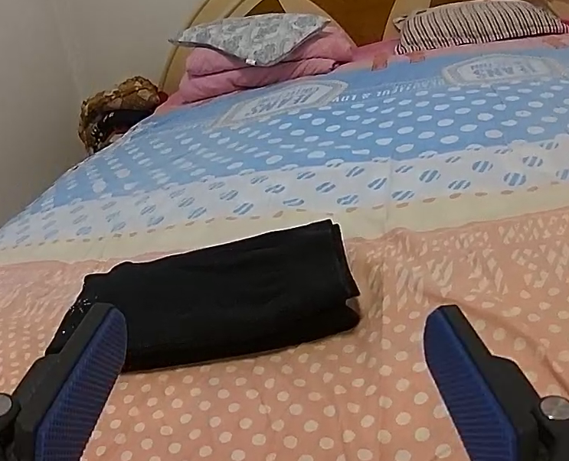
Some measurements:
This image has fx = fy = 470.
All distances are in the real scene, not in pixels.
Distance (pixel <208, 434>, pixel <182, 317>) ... 128 millimeters
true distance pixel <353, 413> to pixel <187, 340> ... 153 millimeters
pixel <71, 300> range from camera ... 506 millimeters
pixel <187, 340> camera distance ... 378 millimeters
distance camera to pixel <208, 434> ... 305 millimeters
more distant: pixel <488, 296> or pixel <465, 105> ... Pixel <465, 105>
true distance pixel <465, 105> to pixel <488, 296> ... 564 millimeters
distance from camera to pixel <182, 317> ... 409 millimeters
